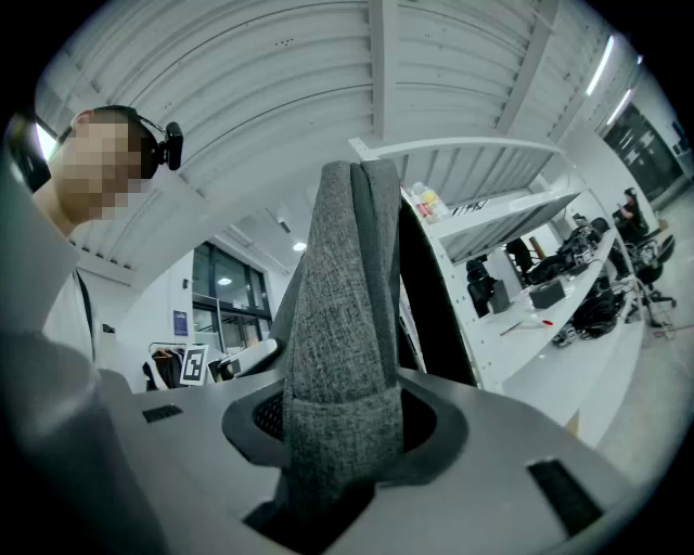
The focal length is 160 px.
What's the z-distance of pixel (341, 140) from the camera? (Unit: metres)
1.27 m
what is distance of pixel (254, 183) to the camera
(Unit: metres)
1.31 m
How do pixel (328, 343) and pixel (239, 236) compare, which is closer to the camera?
Pixel (328, 343)
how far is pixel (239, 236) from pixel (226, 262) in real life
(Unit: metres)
0.97 m
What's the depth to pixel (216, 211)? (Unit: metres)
1.31 m
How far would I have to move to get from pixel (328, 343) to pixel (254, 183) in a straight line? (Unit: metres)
1.78 m
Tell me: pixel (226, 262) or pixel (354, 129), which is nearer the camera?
Pixel (354, 129)
